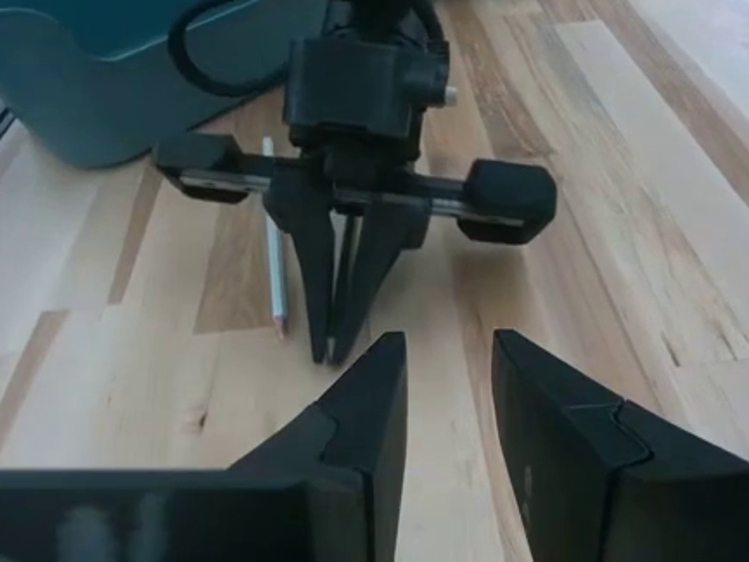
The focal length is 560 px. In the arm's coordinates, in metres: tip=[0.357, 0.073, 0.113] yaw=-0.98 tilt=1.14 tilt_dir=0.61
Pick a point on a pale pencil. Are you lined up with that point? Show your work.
Pale pencil: at (277, 270)
Spot straight below the gripper: (443, 560)
Error right in the image ≈ -0.083 m
Error up in the image ≈ 0.145 m
Image right, in the arm's axes = (cos(yaw), sin(yaw)) = (cos(-0.98), sin(-0.98)) = (0.557, -0.830)
Image up, in the arm's axes = (-sin(yaw), cos(yaw)) = (0.830, 0.557)
Move = error right * image right + error up * image up = -0.083 * (0.557, -0.830) + 0.145 * (0.830, 0.557) = (0.074, 0.150) m
Target = tip + move = (0.357, 0.073) + (0.074, 0.150) = (0.431, 0.223) m
Distance to move = sqrt(0.074^2 + 0.150^2) = 0.167 m
Lined up (within 0.02 m)? 0.167 >= 0.02, so no
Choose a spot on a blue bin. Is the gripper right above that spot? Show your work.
Blue bin: at (104, 76)
Spot straight below the gripper: (443, 560)
Error right in the image ≈ -0.192 m
Error up in the image ≈ 0.248 m
Image right, in the arm's axes = (cos(yaw), sin(yaw)) = (cos(-0.98), sin(-0.98)) = (0.557, -0.830)
Image up, in the arm's axes = (-sin(yaw), cos(yaw)) = (0.830, 0.557)
Move = error right * image right + error up * image up = -0.192 * (0.557, -0.830) + 0.248 * (0.830, 0.557) = (0.099, 0.297) m
Target = tip + move = (0.357, 0.073) + (0.099, 0.297) = (0.456, 0.370) m
Distance to move = sqrt(0.099^2 + 0.297^2) = 0.313 m
Lined up (within 0.02 m)? 0.313 >= 0.02, so no
